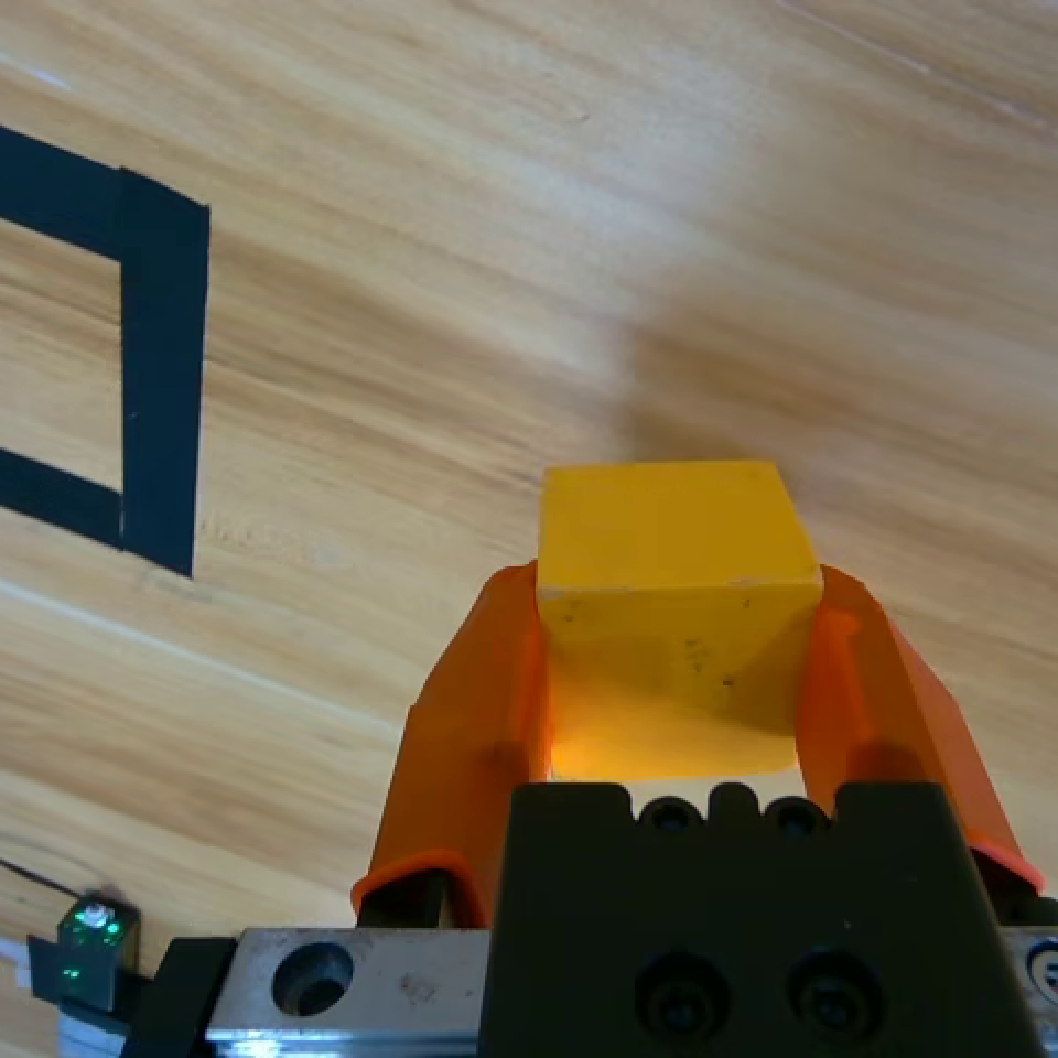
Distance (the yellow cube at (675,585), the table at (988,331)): 9 cm
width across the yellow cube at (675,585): 4 cm
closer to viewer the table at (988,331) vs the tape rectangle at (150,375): the table
